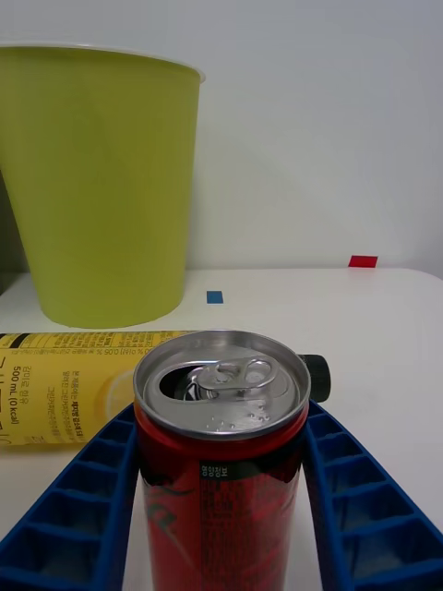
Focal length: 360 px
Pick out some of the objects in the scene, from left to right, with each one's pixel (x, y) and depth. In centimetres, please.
1. yellow plastic bottle: [62, 387], 18.7 cm
2. yellow-green trash bin: [97, 146], 27.8 cm

